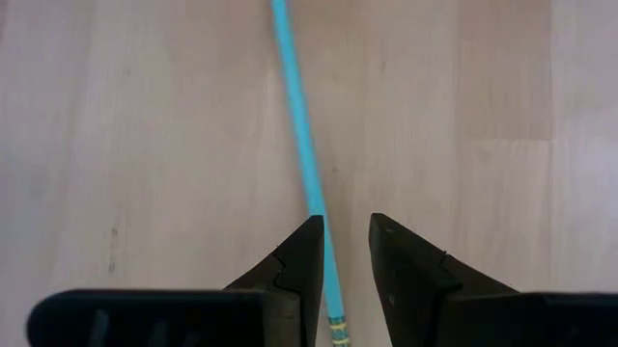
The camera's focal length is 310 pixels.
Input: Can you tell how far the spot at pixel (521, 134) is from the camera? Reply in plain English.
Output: That's 15.3 centimetres.
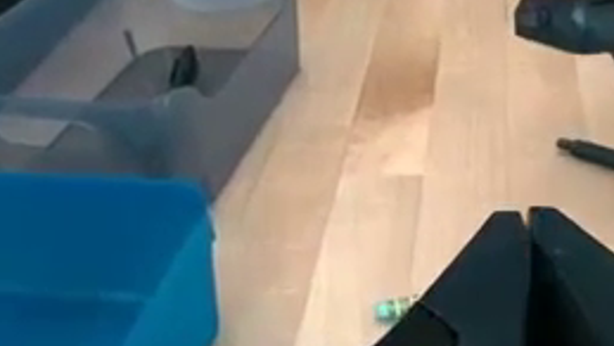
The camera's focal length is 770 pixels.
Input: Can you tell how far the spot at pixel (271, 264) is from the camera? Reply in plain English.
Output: That's 39.0 centimetres.
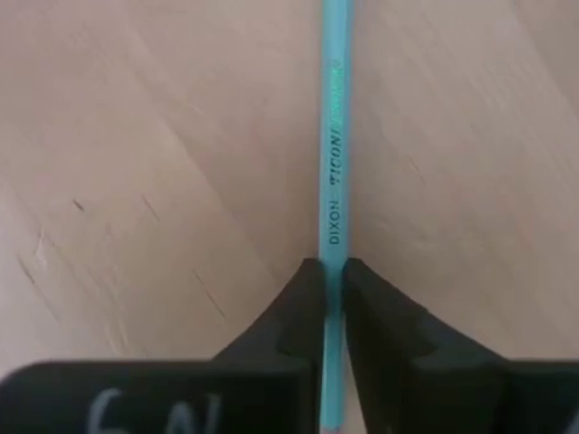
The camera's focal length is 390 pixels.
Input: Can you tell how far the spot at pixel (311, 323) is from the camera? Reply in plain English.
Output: That's 6.7 centimetres.
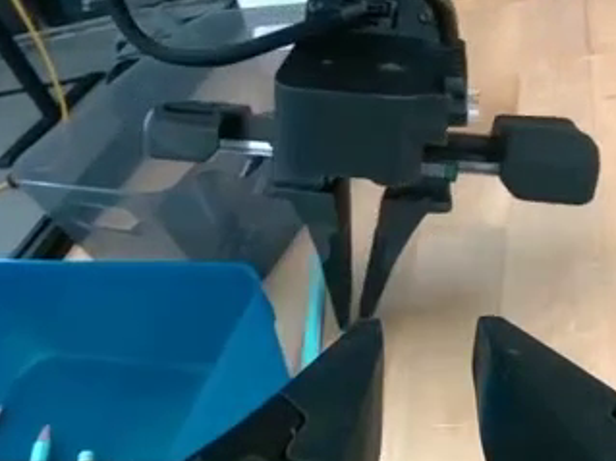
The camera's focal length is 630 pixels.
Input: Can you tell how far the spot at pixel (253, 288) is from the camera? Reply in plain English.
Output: That's 24.8 centimetres.
